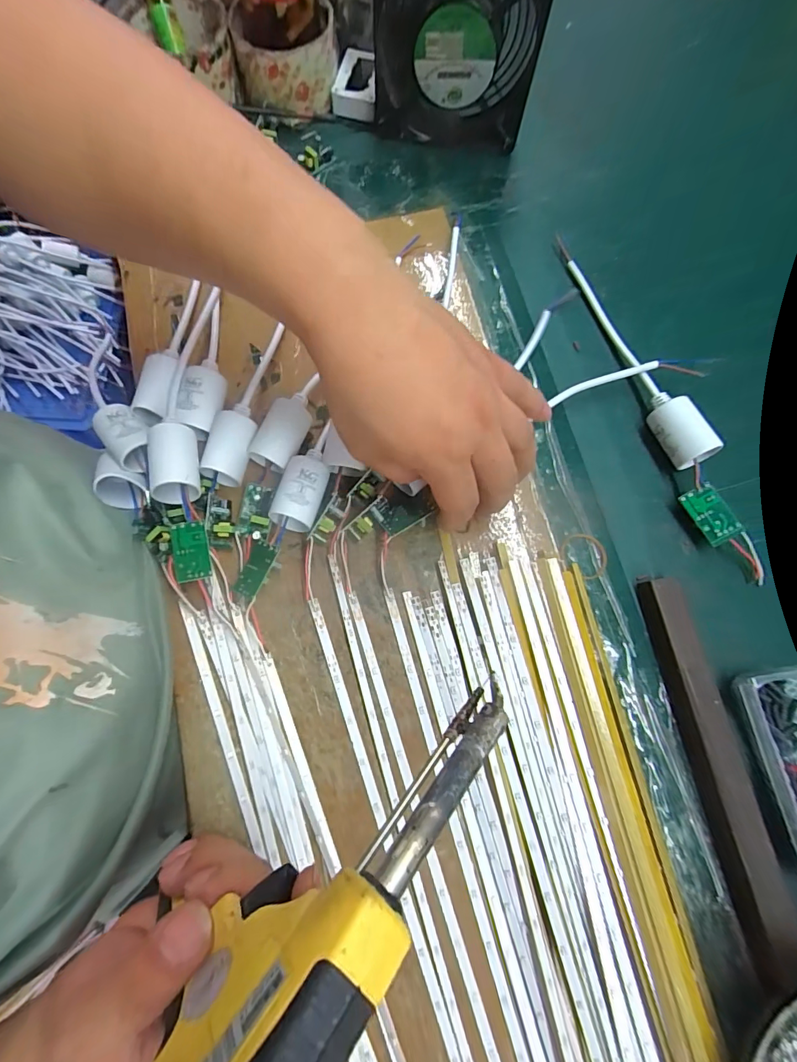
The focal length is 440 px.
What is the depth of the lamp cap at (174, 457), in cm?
26.8
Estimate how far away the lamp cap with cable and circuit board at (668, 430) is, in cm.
30.9
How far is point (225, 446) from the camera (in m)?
0.279
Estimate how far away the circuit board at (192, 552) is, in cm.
26.9
